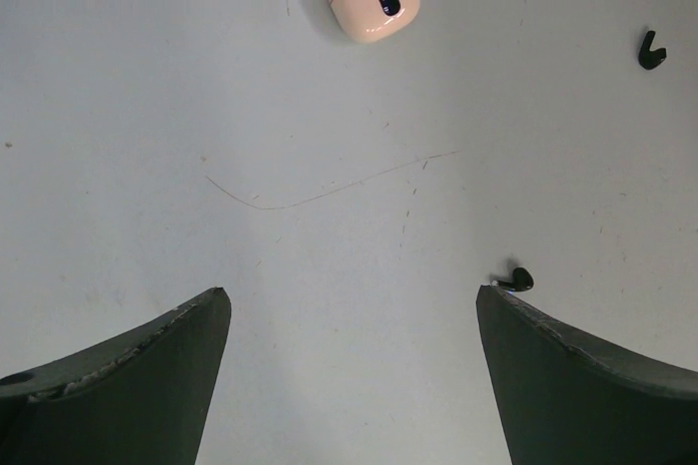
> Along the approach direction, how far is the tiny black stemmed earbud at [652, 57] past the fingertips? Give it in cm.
25.3 centimeters
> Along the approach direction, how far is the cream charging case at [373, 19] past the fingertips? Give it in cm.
17.2 centimeters
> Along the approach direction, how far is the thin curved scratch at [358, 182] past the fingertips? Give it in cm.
12.3 centimeters
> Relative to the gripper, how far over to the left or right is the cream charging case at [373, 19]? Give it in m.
Right 0.011 meters
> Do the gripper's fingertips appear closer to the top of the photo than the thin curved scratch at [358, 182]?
No
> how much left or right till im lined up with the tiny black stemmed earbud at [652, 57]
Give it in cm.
Right 24.1 centimeters
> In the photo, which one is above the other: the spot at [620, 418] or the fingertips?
The fingertips
